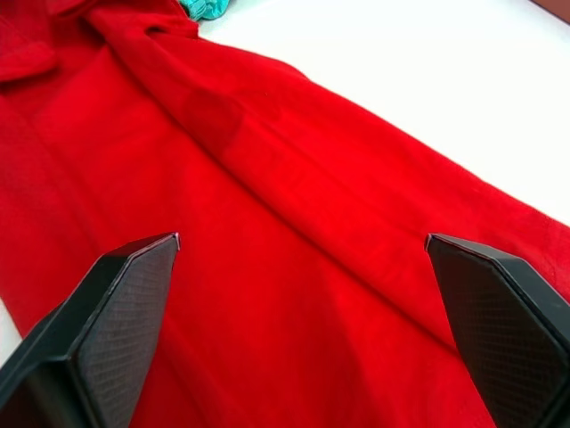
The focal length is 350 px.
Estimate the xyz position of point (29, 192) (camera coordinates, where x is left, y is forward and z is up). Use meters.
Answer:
(0.121, 0.163, 0.009)

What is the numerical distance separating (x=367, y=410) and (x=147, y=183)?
0.467 ft

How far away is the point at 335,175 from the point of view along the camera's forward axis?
18.9 cm

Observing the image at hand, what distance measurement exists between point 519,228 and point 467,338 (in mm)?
131

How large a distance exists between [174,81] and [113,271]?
172 millimetres

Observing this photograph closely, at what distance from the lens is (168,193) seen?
175 millimetres

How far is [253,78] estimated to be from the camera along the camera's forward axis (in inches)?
8.80

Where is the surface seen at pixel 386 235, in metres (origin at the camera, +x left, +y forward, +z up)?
(-0.050, 0.169, -0.012)

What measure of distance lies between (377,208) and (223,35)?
0.212m

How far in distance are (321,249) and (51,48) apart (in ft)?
0.704

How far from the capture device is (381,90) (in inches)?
10.43

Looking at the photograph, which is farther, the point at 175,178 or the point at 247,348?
the point at 175,178

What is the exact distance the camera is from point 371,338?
0.140 meters

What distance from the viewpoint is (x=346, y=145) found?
20.5cm

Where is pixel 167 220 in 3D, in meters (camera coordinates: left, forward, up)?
(0.056, 0.166, -0.004)

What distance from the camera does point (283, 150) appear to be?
191 mm

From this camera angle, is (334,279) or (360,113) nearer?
(334,279)

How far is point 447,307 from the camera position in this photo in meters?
0.092

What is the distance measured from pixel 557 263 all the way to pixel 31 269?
24.4cm

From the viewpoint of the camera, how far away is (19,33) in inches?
8.92

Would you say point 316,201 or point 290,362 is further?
point 316,201
